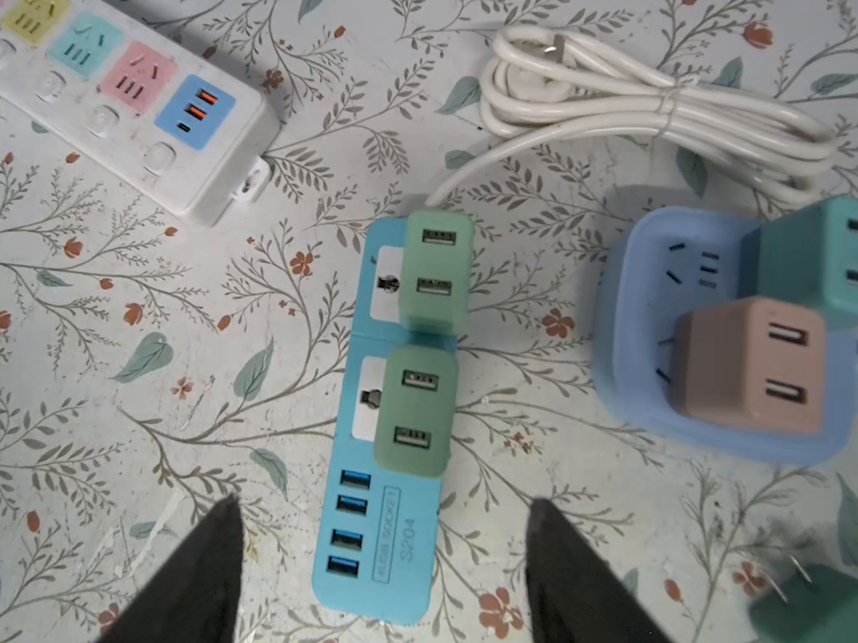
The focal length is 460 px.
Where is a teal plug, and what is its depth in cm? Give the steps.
Location: (826, 258)
Endpoints: (819, 201), (821, 315)
Size in pixels = sqrt((821 - 819)^2 + (315 - 201)^2) = 114 px
Actual size ≈ 3.9 cm
Distance = focal length * actual size / size in pixels = 460 * 3.9 / 114 = 15.7 cm
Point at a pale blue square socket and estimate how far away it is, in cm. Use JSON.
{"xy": [633, 300], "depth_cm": 20.8}
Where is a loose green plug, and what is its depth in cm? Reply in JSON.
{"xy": [832, 630], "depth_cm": 17.4}
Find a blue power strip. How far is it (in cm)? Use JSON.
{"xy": [376, 571], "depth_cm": 18.8}
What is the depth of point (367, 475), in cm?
19.8
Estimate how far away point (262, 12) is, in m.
0.301
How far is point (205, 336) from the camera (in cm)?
25.0
